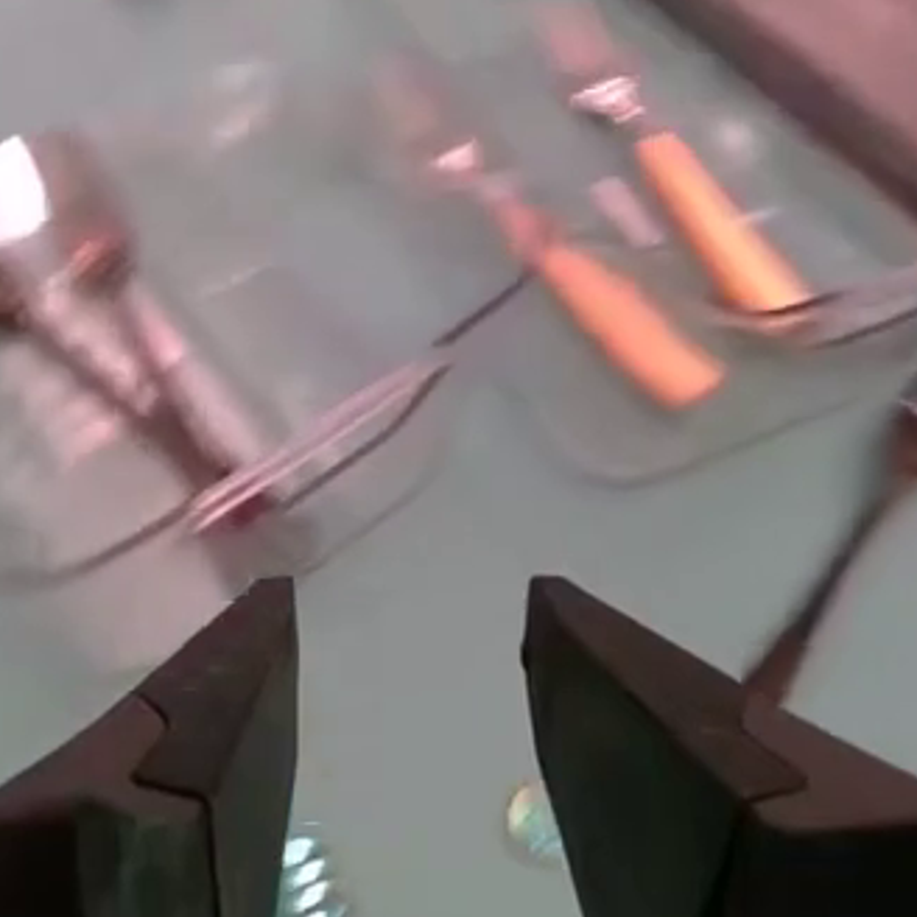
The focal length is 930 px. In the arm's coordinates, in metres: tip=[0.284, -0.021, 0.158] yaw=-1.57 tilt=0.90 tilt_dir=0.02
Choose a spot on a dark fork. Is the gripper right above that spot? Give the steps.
Dark fork: at (856, 549)
Going straight down, the gripper lands at: (389, 853)
Gap right in the image ≈ 0.155 m
Gap up in the image ≈ 0.093 m
Image right, in the arm's axes = (cos(yaw), sin(yaw)) = (cos(-1.57), sin(-1.57)) = (0.001, -1.000)
Image up, in the arm's axes = (-sin(yaw), cos(yaw)) = (1.000, 0.001)
Move = gap right × image right + gap up × image up = 0.155 × (0.001, -1.000) + 0.093 × (1.000, 0.001) = (0.093, -0.155) m
Target = tip + move = (0.284, -0.021) + (0.093, -0.155) = (0.377, -0.176) m
Distance to move = √(0.093² + (-0.155)²) = 0.181 m
Lined up (within 0.02 m)? 0.181 ≥ 0.02, so no
